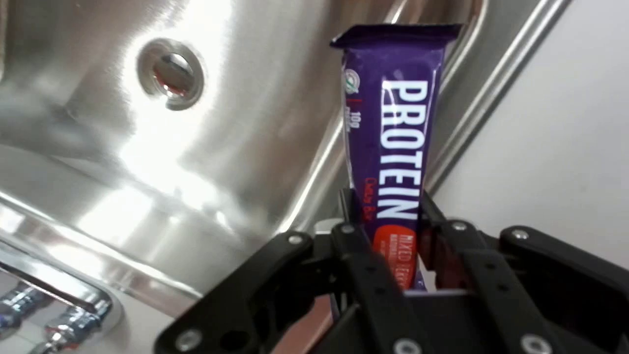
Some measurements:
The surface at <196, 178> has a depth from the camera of 39 cm.
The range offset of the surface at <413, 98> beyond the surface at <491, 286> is 4 cm.
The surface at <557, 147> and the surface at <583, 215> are 5 cm apart.
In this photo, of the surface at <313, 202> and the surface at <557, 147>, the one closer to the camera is the surface at <557, 147>.
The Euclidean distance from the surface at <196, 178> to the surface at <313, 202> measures 14 cm.
